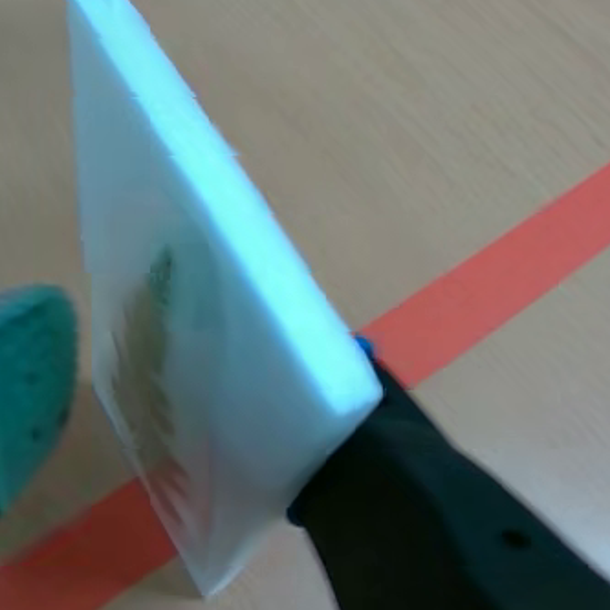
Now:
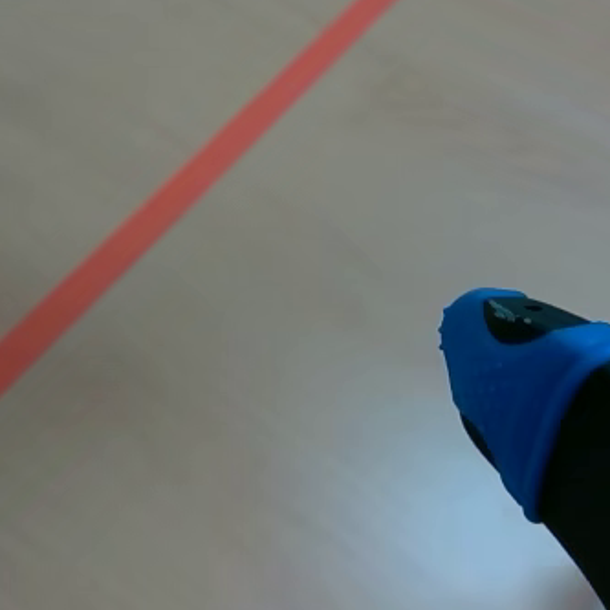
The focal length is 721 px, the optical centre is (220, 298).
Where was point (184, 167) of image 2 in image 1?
[386, 277]
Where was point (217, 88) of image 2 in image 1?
[470, 136]
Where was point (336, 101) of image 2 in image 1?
out of view
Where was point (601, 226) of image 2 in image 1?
out of view
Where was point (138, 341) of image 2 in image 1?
out of view
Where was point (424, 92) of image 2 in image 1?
out of view
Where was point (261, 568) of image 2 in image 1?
out of view
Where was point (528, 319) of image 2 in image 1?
on the gripper
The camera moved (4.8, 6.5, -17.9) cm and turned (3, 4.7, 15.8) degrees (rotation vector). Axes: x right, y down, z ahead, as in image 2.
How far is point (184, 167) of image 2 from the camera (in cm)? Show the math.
In image 1: (386, 277)
Lens distortion: small
With the camera's turn undone = (386, 277) rotated by (-3, -4.7, -15.8) degrees = (319, 279)
Parallax in x = 319 - 184 = 135 px
Pixels from centre = 319 - 220 = 99 px
Depth = (focal length · move right - pixels from centre · move ahead) / parallax = (721 · 4.8 - 99 · (-17.9)) / 135 = (3460.8 - (-1772.1)) / 135 = 5232.9 / 135 = 38.8 cm
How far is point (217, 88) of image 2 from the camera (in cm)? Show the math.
In image 1: (470, 136)
Lens distortion: small
With the camera's turn undone = (470, 136) rotated by (-3, -4.7, -15.8) degrees = (357, 126)
Parallax in x = 357 - 217 = 140 px
Pixels from centre = 357 - 220 = 137 px
Depth = (focal length · move right - pixels from centre · move ahead) / parallax = (721 · 4.8 - 137 · (-17.9)) / 140 = (3460.8 - (-2452.3)) / 140 = 5913.1 / 140 = 42.2 cm
